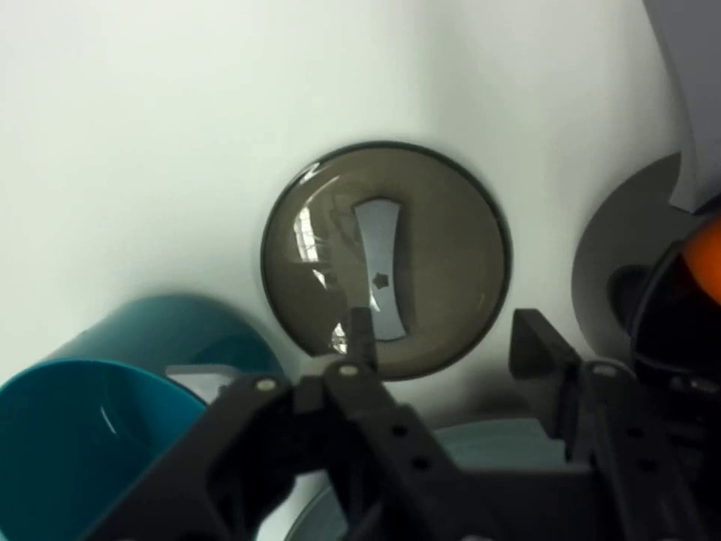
The spot at pixel <505, 31> is at a depth of 22.3 centimeters.
The distance of the spot at pixel <508, 136> from the spot at pixel <475, 158> is about 1.6 centimeters.
The distance of the spot at pixel <464, 135> from the spot at pixel <505, 31> is about 4.2 centimeters.
The spot at pixel <370, 139> appears at a camera distance of 24.0 centimeters.
